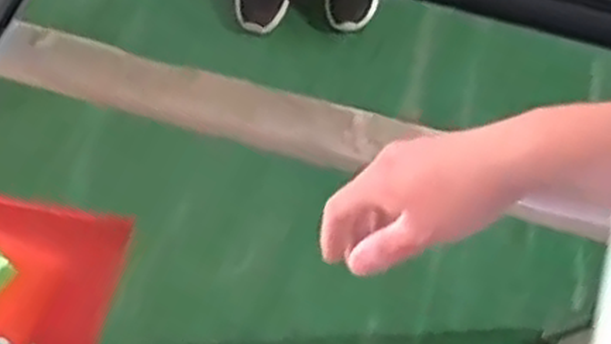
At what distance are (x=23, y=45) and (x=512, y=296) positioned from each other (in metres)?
1.284

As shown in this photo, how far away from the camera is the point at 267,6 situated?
2.104m

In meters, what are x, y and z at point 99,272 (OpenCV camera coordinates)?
(-0.242, 0.118, 0.977)

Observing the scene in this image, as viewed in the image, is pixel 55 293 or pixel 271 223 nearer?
pixel 55 293

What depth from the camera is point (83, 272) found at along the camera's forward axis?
0.980 metres

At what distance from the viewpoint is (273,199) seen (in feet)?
5.737

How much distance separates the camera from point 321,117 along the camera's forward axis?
0.856m

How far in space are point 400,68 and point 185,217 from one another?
0.744m

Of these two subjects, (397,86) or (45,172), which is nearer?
(45,172)

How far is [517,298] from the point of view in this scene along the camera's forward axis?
1.839 m

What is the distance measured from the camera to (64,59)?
888 millimetres

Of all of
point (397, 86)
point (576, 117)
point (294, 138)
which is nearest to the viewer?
point (576, 117)

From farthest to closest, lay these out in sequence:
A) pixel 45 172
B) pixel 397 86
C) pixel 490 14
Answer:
pixel 397 86 → pixel 45 172 → pixel 490 14

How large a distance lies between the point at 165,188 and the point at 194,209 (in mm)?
76

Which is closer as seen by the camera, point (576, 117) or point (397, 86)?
point (576, 117)

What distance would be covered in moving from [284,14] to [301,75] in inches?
7.42

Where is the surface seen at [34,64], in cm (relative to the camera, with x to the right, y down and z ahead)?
(-28.8, -11.5, 88.9)

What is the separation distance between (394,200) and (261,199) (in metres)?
1.232

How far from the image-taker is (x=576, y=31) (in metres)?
0.934

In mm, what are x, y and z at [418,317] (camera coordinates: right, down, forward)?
(251, 325, 1874)

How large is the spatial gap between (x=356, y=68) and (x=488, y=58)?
1.188 metres

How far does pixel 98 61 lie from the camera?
2.916 feet

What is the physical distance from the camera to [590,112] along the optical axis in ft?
1.668
